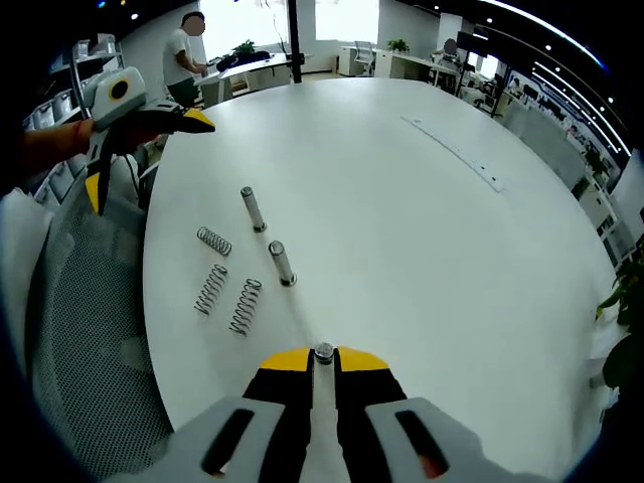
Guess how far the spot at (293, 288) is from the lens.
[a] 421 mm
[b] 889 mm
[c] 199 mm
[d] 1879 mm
c
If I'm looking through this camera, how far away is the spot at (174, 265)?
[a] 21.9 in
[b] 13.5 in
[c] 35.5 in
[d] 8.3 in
d
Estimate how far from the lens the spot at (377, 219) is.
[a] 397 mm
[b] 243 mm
b
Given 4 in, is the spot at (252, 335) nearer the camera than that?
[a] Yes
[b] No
b
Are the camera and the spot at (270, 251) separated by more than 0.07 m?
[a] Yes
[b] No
a
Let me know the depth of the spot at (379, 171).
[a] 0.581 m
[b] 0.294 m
b
